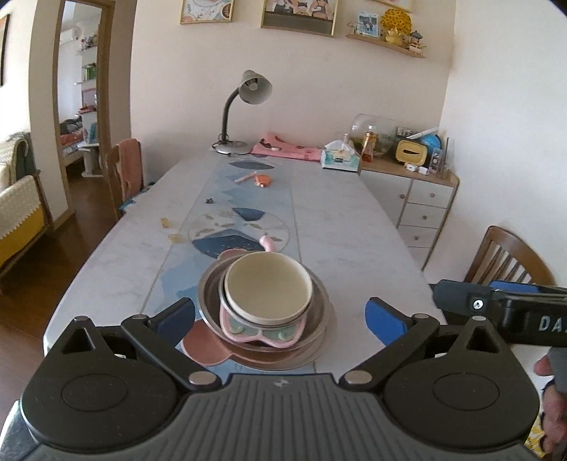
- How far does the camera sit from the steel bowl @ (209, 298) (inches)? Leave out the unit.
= 13.4
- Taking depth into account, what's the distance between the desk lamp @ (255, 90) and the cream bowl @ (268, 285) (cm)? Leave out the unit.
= 94.9
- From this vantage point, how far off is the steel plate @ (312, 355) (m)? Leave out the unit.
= 0.329
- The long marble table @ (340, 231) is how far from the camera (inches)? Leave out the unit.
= 27.4
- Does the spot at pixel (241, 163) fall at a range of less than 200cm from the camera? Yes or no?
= yes
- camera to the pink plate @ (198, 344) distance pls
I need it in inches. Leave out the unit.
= 12.2
